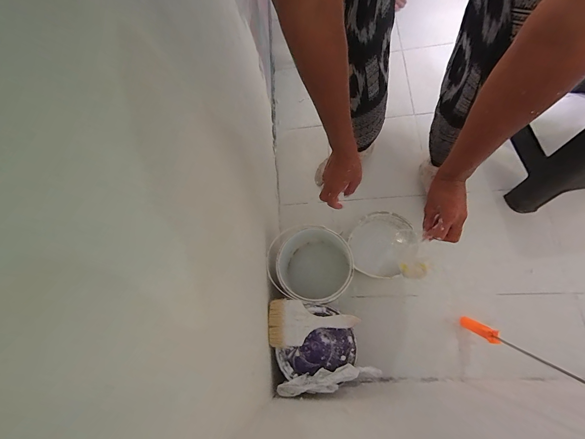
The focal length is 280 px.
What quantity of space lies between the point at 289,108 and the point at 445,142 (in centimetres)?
61.3

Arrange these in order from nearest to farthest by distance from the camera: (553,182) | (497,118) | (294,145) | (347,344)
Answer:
(497,118)
(347,344)
(553,182)
(294,145)

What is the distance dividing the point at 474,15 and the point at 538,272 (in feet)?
2.21

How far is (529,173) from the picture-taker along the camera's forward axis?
2.420ft

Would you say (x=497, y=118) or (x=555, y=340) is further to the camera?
(x=555, y=340)

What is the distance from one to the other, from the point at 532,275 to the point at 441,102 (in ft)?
1.77

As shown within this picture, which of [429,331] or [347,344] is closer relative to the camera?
[347,344]

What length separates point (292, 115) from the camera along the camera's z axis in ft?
3.55

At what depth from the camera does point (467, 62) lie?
1.888 ft

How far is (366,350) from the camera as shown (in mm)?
751

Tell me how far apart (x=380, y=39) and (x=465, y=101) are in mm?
229

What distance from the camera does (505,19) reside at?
44.0cm

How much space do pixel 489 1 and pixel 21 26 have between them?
2.097 ft

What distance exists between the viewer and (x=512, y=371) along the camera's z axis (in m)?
0.65

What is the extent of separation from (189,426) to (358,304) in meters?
0.51

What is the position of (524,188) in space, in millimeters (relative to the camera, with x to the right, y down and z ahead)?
(640, -87, 764)

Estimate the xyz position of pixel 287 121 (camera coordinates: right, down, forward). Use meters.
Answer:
(-0.020, -0.374, 1.060)

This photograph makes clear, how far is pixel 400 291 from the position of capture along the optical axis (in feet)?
2.59

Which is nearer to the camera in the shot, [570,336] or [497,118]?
[497,118]

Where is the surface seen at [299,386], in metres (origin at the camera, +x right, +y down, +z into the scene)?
(0.014, 0.347, 0.574)

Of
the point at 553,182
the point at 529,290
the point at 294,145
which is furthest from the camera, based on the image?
the point at 294,145

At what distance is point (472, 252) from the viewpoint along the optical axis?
31.04 inches

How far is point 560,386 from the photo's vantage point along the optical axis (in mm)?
569
